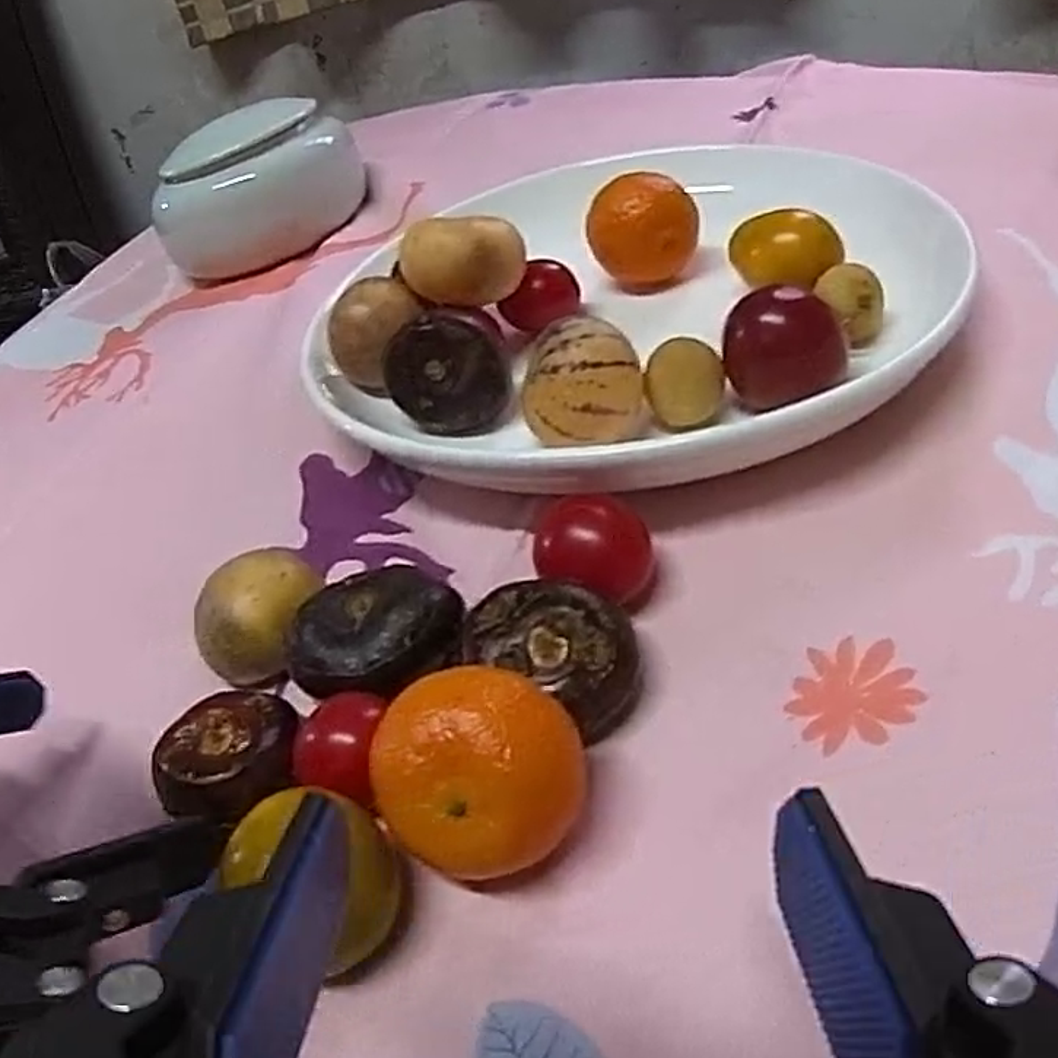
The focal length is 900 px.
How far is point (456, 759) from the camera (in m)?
0.17
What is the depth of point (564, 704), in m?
0.20
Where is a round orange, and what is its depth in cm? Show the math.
Pixel: (479, 774)
Edges: (400, 694), (558, 852)
Apparent size = sqrt((558 - 400)**2 + (852 - 694)**2) = 223 px
Real size ~ 4.6 cm
Depth = focal length * real size / apparent size = 900 * 4.6 / 223 = 18.6 cm
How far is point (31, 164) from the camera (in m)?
1.19
